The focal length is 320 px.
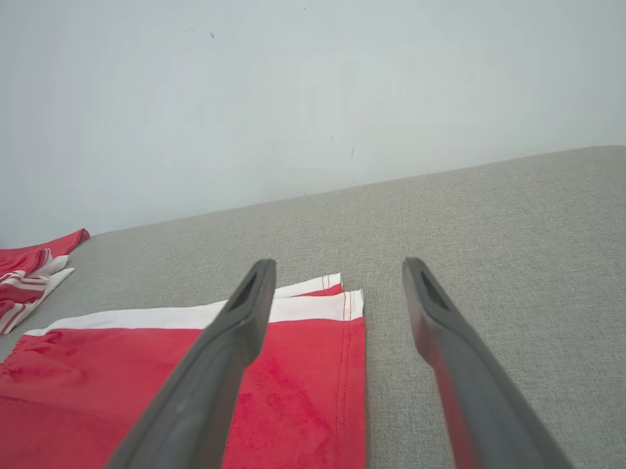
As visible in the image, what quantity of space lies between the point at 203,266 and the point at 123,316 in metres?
0.092

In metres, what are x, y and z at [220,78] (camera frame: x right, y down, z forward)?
(-0.161, -0.272, 0.573)

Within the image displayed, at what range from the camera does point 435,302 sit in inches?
3.45

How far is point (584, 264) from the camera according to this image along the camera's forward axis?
0.238 m

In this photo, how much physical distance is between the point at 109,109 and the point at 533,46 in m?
0.754

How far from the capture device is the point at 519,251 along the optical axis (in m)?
0.266

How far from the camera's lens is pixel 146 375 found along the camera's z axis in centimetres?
25.9

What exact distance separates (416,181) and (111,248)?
0.476m

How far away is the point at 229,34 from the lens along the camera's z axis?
0.529m

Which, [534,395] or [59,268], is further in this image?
[59,268]

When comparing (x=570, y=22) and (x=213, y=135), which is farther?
(x=213, y=135)

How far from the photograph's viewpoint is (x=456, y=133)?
1.787ft

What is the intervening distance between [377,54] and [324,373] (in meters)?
0.482

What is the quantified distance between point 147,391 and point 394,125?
514mm

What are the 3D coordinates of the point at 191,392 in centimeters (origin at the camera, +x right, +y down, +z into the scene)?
(-2.4, 3.1, 6.6)

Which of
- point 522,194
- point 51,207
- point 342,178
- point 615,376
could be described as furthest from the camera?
point 51,207

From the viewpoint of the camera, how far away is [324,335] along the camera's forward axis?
0.839ft

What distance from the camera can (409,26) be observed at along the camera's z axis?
470 millimetres

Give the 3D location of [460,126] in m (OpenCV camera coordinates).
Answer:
(0.258, -0.191, 0.536)

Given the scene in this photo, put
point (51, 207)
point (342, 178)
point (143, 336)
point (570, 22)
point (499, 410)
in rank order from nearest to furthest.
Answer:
point (499, 410), point (143, 336), point (570, 22), point (342, 178), point (51, 207)

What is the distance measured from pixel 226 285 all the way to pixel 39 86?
63.1 cm

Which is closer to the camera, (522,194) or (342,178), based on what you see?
(522,194)

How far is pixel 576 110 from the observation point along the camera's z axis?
482 millimetres
